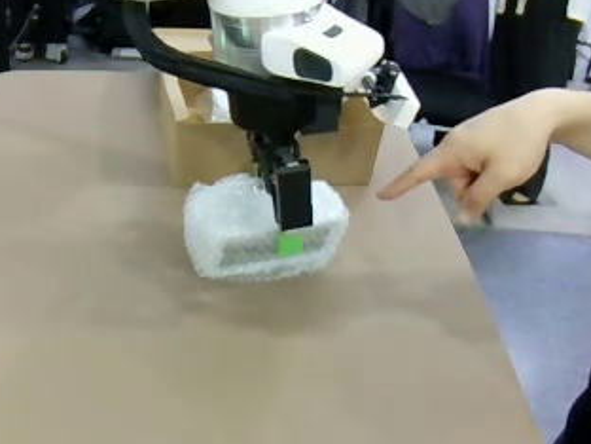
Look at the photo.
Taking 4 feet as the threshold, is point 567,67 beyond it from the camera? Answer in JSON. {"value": true}
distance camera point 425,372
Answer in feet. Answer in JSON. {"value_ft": 2.0}
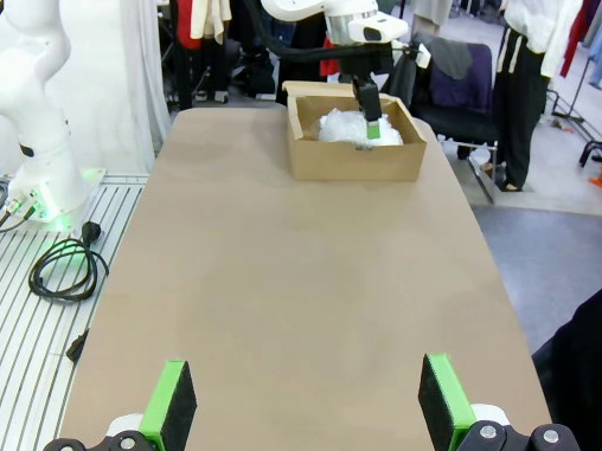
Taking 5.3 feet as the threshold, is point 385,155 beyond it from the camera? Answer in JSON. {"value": false}
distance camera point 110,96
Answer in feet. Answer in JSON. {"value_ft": 4.8}
